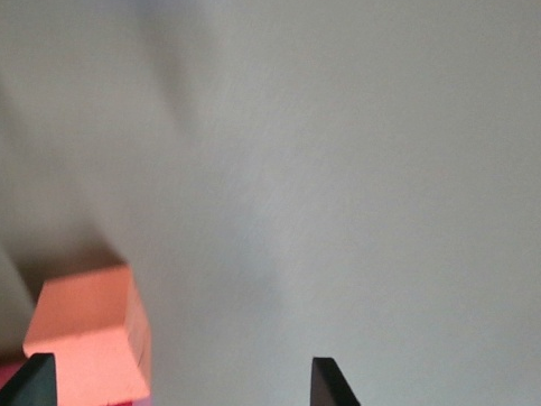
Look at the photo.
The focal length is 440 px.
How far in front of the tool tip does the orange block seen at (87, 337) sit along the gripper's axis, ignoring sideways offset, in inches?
~2.7 inches
